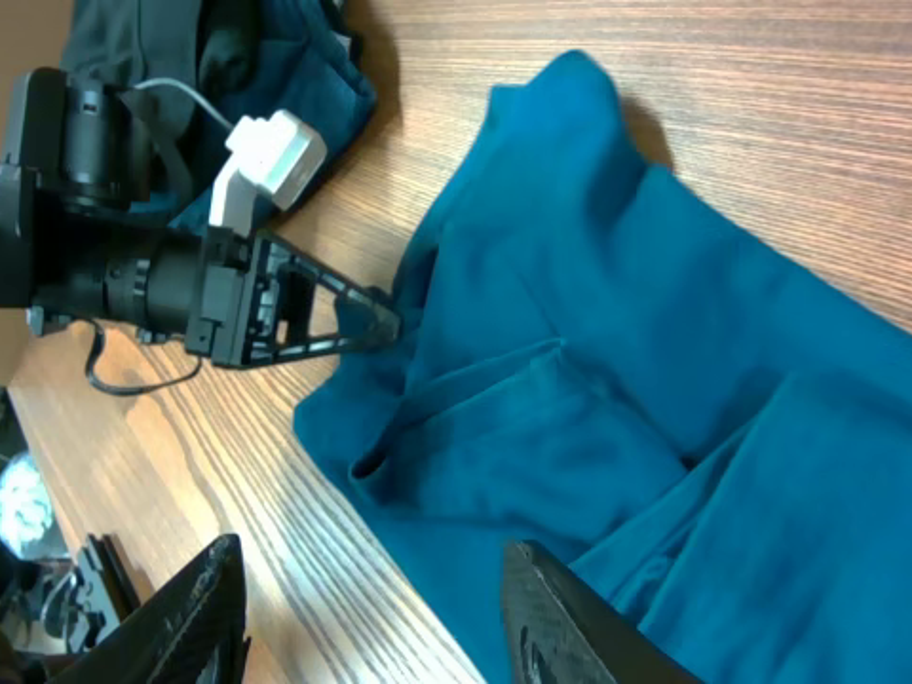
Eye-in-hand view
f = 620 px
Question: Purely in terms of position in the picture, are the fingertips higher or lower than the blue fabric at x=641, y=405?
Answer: In the picture, the fingertips appear lower than the blue fabric at x=641, y=405.

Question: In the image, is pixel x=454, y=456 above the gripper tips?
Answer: Yes.

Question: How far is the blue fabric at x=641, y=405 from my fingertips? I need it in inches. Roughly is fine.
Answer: Close to 8 in.

